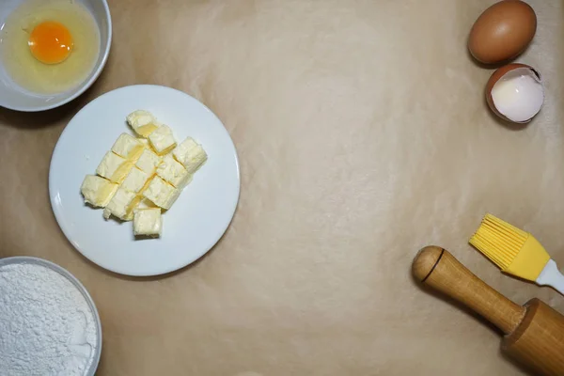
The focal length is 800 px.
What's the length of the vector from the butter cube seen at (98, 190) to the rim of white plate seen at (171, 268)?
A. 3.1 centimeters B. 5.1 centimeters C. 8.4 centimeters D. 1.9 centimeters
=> C
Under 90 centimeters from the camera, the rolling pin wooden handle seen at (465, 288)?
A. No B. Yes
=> B
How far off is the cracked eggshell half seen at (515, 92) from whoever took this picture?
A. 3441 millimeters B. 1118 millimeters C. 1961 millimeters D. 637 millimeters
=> D
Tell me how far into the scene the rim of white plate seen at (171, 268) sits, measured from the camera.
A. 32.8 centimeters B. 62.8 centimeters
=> B
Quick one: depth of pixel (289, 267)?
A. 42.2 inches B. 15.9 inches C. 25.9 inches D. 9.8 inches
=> C
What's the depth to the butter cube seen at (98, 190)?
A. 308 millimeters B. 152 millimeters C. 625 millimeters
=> C
